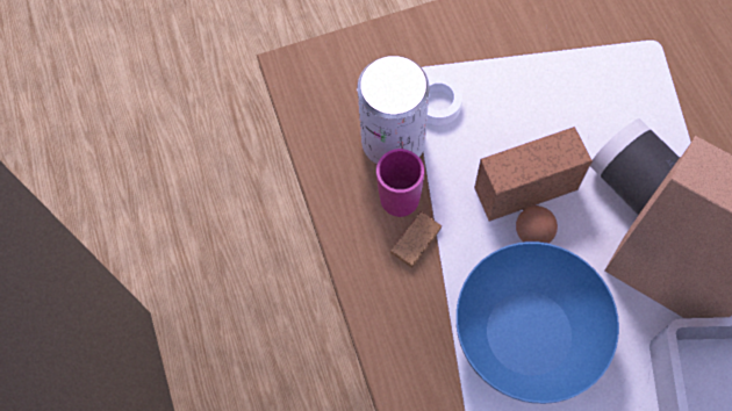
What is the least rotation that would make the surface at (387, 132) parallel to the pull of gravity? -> 0°.
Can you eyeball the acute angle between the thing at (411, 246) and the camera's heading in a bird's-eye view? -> 41°.
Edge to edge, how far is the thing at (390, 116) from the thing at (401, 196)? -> 9 millimetres.
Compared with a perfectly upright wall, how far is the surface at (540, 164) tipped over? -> 90°.
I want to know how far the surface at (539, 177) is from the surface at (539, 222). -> 47 millimetres.
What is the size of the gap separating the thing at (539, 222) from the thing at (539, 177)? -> 6 millimetres.
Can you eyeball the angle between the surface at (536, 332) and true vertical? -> 90°.
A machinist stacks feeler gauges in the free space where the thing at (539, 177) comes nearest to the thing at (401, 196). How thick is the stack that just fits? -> 53 millimetres.
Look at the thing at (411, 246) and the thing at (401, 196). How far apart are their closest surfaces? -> 7 millimetres.
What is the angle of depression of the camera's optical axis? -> 69°.
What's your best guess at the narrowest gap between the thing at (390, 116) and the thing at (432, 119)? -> 6 millimetres.
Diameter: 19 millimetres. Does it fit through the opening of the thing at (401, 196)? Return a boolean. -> True
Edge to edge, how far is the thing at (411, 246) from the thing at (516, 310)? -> 64 millimetres.
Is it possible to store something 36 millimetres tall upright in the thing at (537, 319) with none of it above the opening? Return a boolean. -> True
